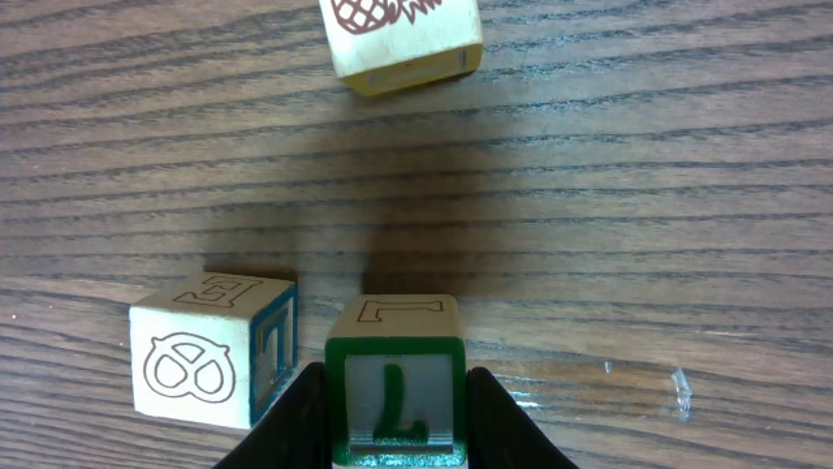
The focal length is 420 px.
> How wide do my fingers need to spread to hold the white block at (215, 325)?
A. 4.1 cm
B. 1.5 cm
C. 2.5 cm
A. 4.1 cm
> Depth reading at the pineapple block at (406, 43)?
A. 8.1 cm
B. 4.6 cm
A. 8.1 cm
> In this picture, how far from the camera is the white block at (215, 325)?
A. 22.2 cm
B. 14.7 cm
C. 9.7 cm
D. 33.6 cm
C. 9.7 cm
